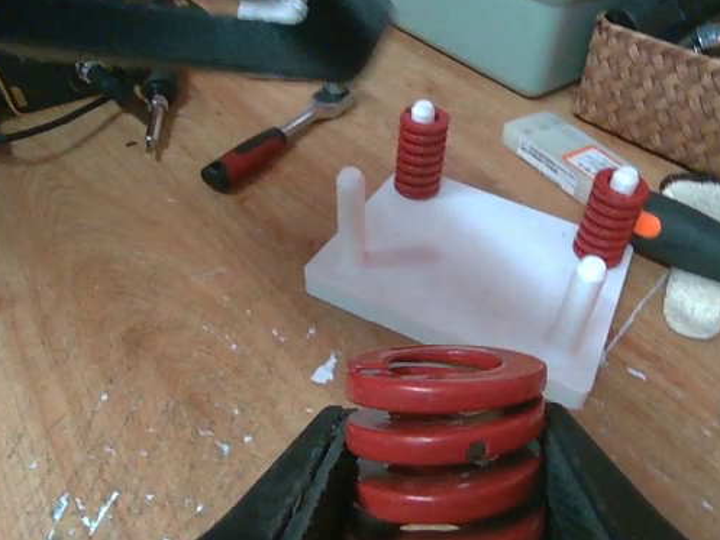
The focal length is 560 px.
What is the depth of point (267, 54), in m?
0.092
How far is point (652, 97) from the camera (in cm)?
42.2
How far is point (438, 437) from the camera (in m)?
0.070
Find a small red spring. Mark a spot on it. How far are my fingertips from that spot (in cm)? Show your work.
Where the fingertips would meet: at (446, 431), depth ≈ 9.6 cm
Small red spring: at (451, 507), depth ≈ 6.8 cm
Ahead = object depth − fingertip depth = 6.8 − 9.6 = -2.8 cm
Right of the fingertips ≈ 0.0 cm
Down from the fingertips ≈ 0.0 cm
Straight-line distance = √(ahead² + right² + down²) = √((-2.8)² + 0.0² + 0.0²) = 2.8 cm
